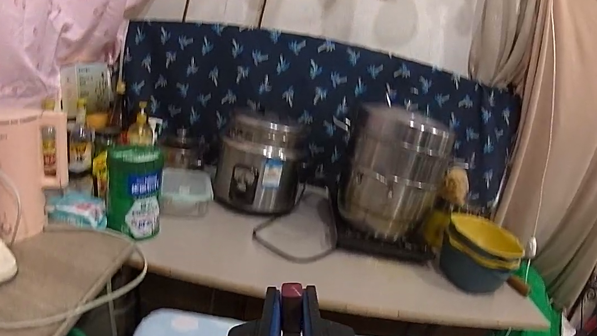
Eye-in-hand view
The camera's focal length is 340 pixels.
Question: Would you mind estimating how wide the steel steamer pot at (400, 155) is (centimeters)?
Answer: Around 24.8 cm across.

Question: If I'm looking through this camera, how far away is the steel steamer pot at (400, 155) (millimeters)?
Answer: About 770 mm.

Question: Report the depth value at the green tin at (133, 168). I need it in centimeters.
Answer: 62.4 cm.

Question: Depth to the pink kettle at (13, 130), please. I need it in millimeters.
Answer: It's roughly 452 mm from the lens.

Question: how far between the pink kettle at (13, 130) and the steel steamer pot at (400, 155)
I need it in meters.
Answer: Close to 0.818 m.

